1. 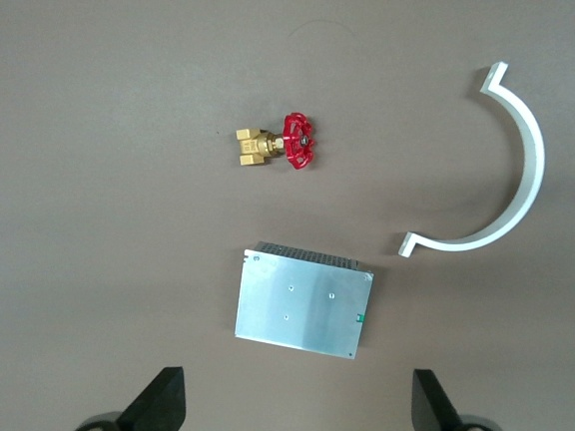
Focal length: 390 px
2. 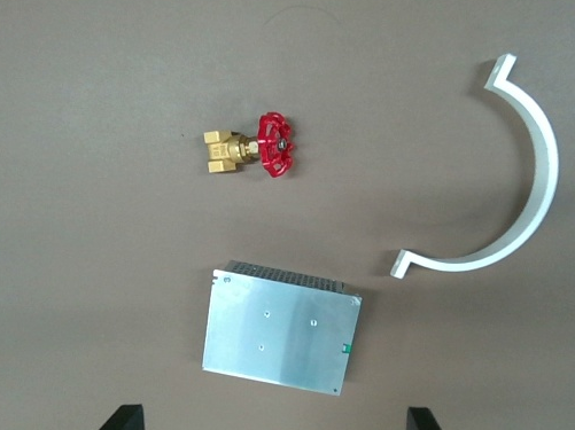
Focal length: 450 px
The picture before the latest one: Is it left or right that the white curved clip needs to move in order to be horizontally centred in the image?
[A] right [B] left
B

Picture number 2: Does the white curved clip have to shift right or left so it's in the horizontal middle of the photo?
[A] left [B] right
A

